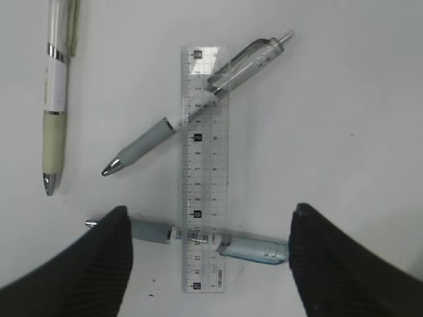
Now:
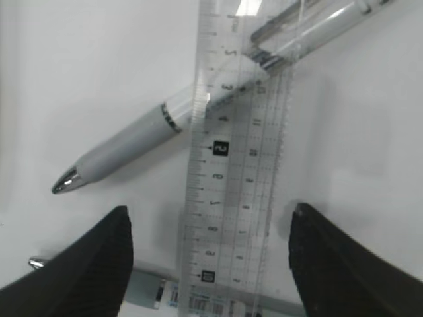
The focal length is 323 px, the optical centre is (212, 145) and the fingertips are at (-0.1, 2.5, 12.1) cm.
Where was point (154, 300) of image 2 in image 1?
[166, 239]
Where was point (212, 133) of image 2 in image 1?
[192, 129]
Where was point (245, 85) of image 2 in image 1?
[207, 104]
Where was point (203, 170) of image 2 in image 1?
[189, 150]
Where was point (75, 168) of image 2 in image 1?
[117, 158]
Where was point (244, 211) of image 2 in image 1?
[213, 171]
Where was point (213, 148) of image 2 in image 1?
[193, 138]
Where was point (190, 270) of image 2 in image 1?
[187, 211]
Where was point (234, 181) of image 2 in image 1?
[206, 155]
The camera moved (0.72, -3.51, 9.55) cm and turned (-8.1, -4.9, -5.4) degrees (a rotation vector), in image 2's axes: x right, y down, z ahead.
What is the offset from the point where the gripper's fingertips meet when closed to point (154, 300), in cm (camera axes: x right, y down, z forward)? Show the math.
Same point in image 1: (166, 239)
Lens distortion: small
Without the rotation = (166, 239) rotated by (8.1, 4.9, 5.4) degrees = (189, 187)
Parallax in y = 187 - 300 = -113 px
Pixels from centre = 187 - 145 = 42 px
Depth = (focal length * move down - pixels from centre * move ahead) / parallax = (323 * (-3.51) - 42 * 9.55) / (-113) = (-1133.73 - 401.1) / (-113) = -1534.83 / (-113) = 13.6 cm
Right of the camera = (x - centre x) * depth / focal length = (154 - 212) * 13.6 / 323 = -2.4 cm
Down from the camera = (y - centre y) * depth / focal length = (300 - 145) * 13.6 / 323 = 6.5 cm
Offset = (right, down, depth) - fingertips = (-2.4, 6.5, 13.6) - (-0.1, 2.5, 12.1) = (-2.3, 4.0, 1.5) cm
Is that point where the fingertips would close? no
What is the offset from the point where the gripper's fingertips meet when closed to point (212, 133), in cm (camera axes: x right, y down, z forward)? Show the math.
Same point in image 1: (192, 129)
Lens distortion: small
Without the rotation = (192, 129) rotated by (8.1, 4.9, 5.4) degrees = (223, 82)
Parallax in y = 82 - 133 = -51 px
Pixels from centre = 82 - 145 = -63 px
Depth = (focal length * move down - pixels from centre * move ahead) / parallax = (323 * (-3.51) - (-63) * 9.55) / (-51) = (-1133.73 - (-601.65)) / (-51) = -532.08 / (-51) = 10.4 cm
Right of the camera = (x - centre x) * depth / focal length = (212 - 212) * 10.4 / 323 = 0.0 cm
Down from the camera = (y - centre y) * depth / focal length = (133 - 145) * 10.4 / 323 = -0.4 cm
Offset = (right, down, depth) - fingertips = (0.0, -0.4, 10.4) - (-0.1, 2.5, 12.1) = (0.1, -2.9, -1.7) cm
Is that point where the fingertips would close? no
